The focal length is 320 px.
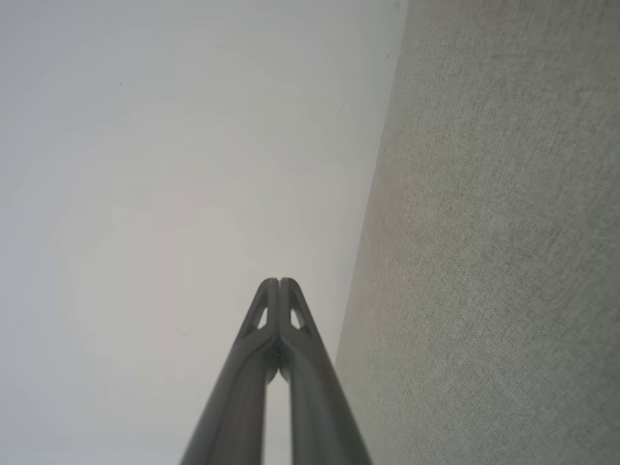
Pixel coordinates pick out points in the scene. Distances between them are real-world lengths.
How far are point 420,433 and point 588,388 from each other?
16.2 centimetres

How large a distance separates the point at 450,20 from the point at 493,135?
97mm

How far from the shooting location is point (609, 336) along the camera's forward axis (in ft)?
0.402

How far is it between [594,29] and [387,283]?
24.0 cm

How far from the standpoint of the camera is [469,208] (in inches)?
7.78

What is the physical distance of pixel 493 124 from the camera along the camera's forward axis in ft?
0.583

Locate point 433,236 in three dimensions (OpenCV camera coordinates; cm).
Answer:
(8.7, 0.3, 23.6)

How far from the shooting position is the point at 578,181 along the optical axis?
13.3cm

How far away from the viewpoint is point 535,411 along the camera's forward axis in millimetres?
154

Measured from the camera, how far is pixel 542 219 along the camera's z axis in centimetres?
14.9

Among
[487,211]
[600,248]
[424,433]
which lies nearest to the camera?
[600,248]

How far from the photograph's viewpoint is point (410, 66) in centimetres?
28.2

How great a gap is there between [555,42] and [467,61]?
0.206ft

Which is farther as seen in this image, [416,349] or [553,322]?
[416,349]

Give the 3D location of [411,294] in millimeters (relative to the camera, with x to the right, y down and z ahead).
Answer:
(82, 51, 271)

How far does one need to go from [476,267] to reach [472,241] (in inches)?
0.59

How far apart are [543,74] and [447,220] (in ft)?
0.314

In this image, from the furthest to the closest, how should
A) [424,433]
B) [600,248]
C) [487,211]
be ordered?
[424,433] > [487,211] > [600,248]

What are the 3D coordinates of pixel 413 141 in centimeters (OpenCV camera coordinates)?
(8.4, -7.4, 27.0)

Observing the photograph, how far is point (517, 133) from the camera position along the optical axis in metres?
0.162

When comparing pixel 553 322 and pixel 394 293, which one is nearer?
pixel 553 322

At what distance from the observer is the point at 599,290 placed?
126mm

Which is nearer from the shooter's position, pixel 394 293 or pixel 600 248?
pixel 600 248
